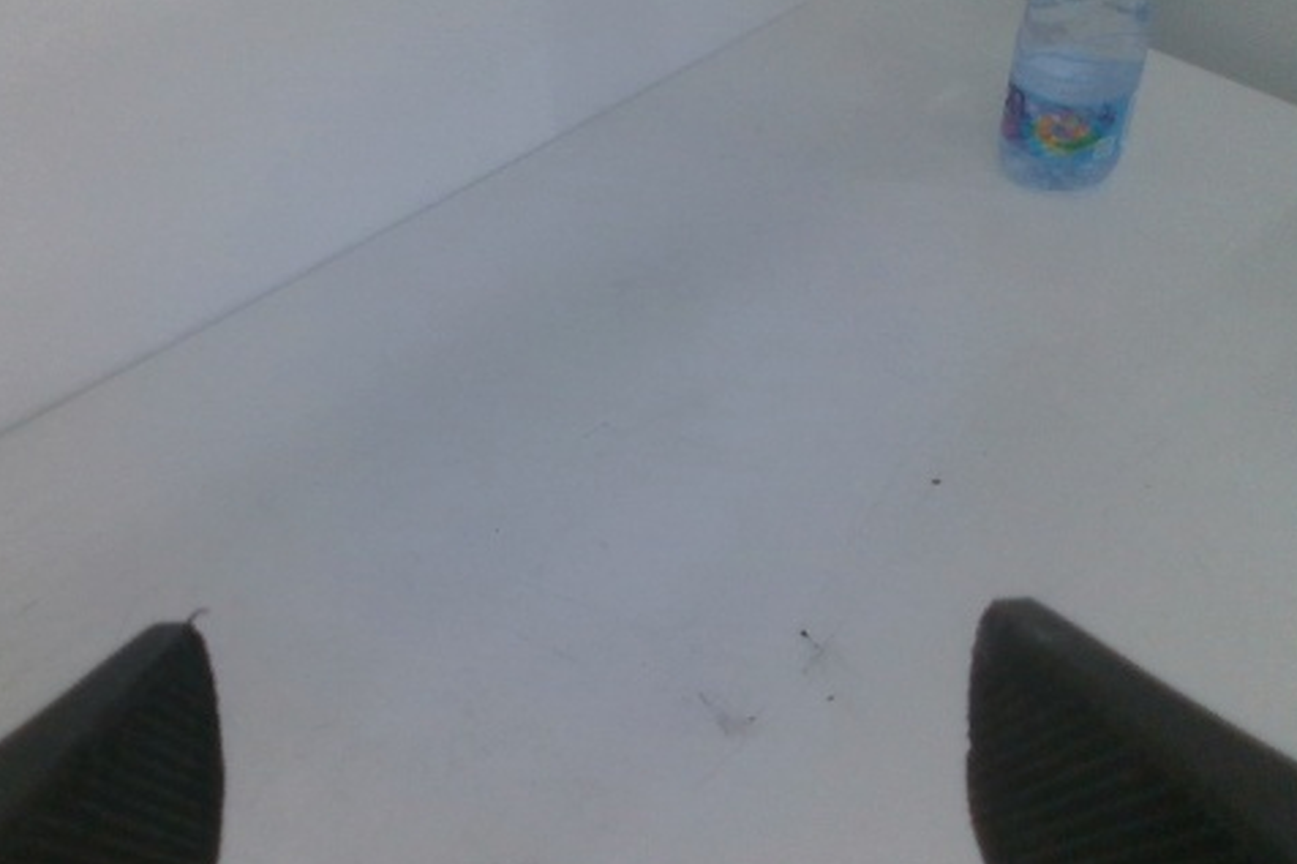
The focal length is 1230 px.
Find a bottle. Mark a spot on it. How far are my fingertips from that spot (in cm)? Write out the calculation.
Where the fingertips would meet: at (603, 689), depth ≈ 11.9 cm
Bottle: at (1085, 20), depth ≈ 60.7 cm
Ahead = object depth - fingertip depth = 60.7 - 11.9 = 48.8 cm
Right of the fingertips ≈ 25.2 cm
Down from the fingertips ≈ -21.1 cm
Distance = √(ahead² + right² + down²) = √(48.8² + 25.2² + (-21.1)²) = 58.8 cm
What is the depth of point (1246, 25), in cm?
85.2
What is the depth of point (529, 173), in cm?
74.6
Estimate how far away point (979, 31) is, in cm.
79.2
